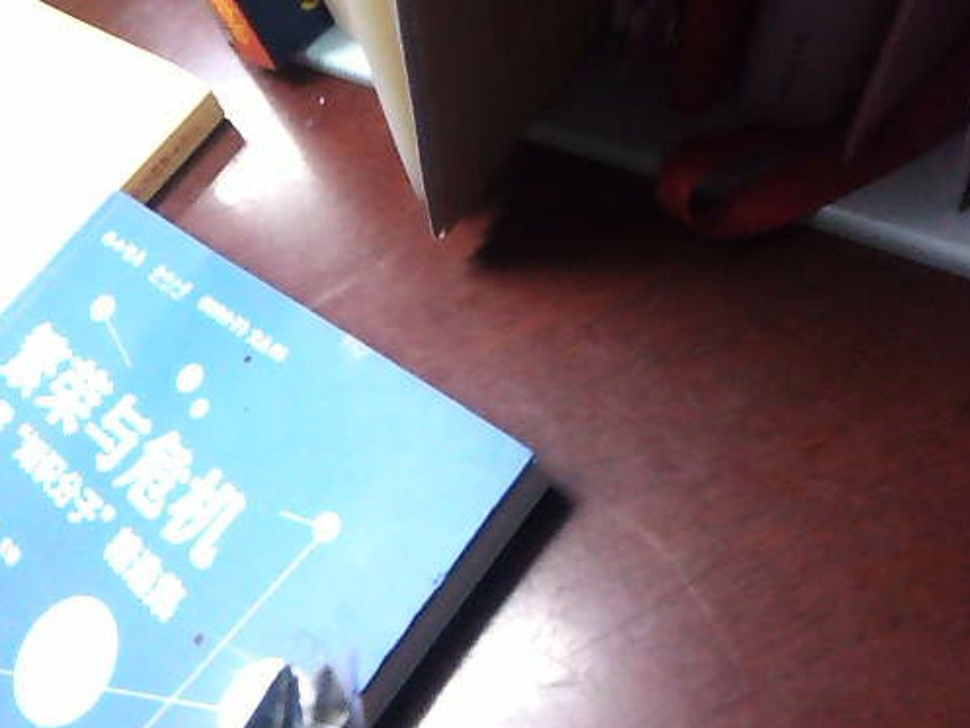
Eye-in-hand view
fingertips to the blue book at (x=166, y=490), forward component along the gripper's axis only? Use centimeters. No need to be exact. 10 cm
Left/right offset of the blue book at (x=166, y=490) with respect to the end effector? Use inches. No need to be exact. 2 in to the left
